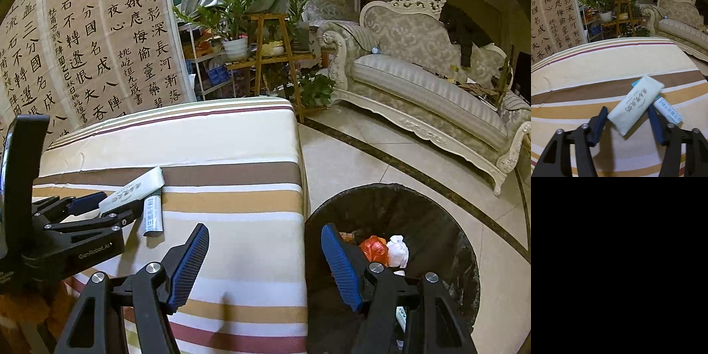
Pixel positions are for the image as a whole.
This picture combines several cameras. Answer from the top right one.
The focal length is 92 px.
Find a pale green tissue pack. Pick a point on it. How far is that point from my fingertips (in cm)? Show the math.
Where the fingertips would meet: at (627, 109), depth ~ 13.1 cm
Pale green tissue pack: at (636, 104), depth ~ 11.3 cm
Ahead = object depth - fingertip depth = 11.3 - 13.1 = -1.8 cm
Right of the fingertips ~ 1.1 cm
Down from the fingertips ~ -1.1 cm
Straight-line distance = sqrt(ahead**2 + right**2 + down**2) = sqrt((-1.8)**2 + 1.1**2 + (-1.1)**2) = 2.4 cm
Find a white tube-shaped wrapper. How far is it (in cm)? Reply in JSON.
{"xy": [669, 111], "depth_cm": 10.8}
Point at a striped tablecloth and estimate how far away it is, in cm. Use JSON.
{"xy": [581, 77], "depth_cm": 16.2}
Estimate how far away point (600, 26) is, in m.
1.085
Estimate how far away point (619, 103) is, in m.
0.116
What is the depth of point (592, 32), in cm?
105.4
